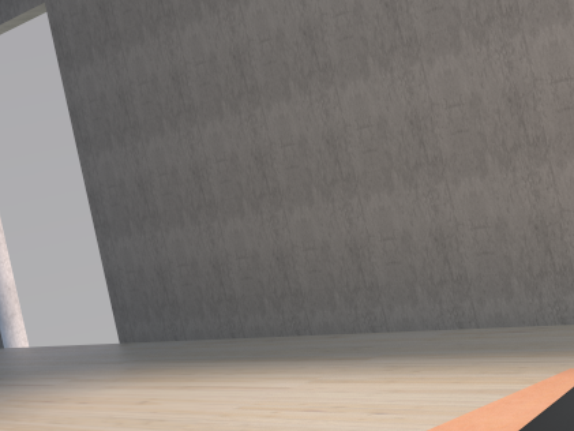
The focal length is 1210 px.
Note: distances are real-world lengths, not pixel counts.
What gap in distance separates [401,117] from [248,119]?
96cm

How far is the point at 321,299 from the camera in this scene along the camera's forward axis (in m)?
5.76

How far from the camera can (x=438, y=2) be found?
4952mm

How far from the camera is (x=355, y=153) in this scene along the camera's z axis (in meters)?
5.43

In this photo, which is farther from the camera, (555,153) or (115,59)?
(115,59)

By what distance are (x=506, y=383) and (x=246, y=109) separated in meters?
2.37

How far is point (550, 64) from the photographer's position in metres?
4.64

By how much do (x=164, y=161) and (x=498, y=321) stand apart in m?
2.18

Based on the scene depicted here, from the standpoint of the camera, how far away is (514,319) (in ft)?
16.3

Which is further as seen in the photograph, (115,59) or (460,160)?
(115,59)

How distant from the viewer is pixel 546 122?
185 inches

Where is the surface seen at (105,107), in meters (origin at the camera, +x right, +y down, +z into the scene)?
(-1.02, -0.61, 6.74)

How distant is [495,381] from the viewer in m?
4.03

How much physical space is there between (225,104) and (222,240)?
0.71 m

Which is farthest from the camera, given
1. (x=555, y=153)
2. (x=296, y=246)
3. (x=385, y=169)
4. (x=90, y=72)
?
(x=90, y=72)

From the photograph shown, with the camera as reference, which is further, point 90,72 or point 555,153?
point 90,72

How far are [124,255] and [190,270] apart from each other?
0.59 meters

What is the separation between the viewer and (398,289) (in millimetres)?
5391

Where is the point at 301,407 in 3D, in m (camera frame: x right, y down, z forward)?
(0.05, 0.66, 4.21)

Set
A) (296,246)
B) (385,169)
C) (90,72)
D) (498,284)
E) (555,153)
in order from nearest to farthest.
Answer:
(555,153), (498,284), (385,169), (296,246), (90,72)

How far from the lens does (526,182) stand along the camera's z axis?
481 cm

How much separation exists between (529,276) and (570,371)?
96 centimetres

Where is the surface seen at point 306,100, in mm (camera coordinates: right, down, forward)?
(82, -525, 5584)
